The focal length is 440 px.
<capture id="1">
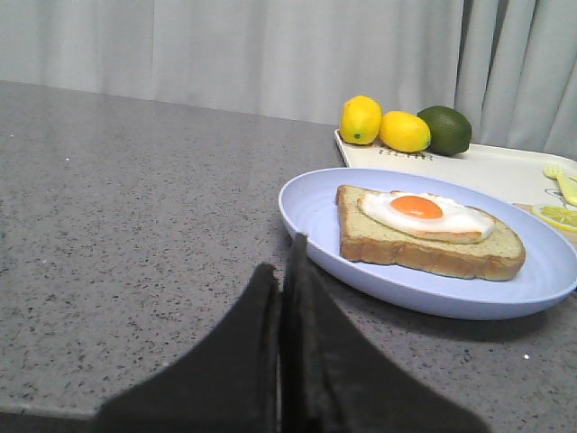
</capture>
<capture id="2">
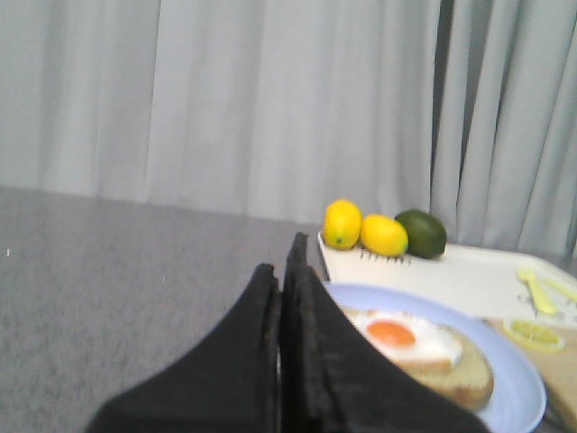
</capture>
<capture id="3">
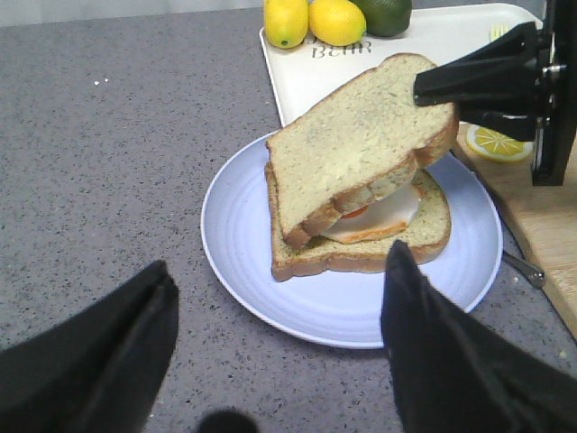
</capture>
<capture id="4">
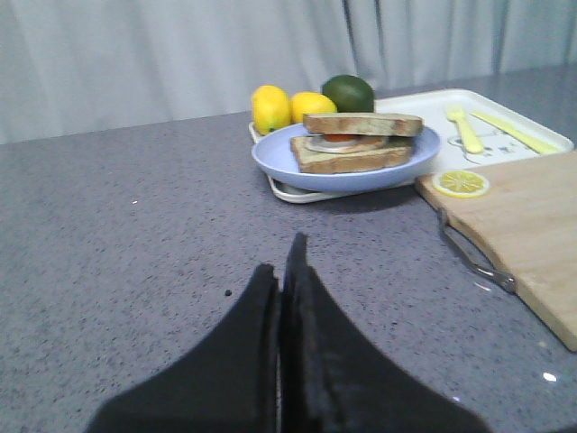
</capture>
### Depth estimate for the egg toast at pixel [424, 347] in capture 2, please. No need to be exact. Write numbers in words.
three hundred fifty-eight millimetres

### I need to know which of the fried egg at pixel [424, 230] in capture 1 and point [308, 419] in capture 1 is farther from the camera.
the fried egg at pixel [424, 230] in capture 1

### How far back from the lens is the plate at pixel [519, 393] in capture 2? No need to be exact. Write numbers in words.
three hundred forty-six millimetres

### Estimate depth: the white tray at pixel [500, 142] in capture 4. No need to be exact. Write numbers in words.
five hundred ninety-one millimetres

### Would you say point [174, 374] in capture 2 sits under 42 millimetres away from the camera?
nope

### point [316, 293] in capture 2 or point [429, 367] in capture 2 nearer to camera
point [316, 293] in capture 2

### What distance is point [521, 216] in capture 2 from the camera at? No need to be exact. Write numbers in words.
eight hundred thirty-five millimetres

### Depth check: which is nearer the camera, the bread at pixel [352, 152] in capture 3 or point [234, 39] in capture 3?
the bread at pixel [352, 152] in capture 3

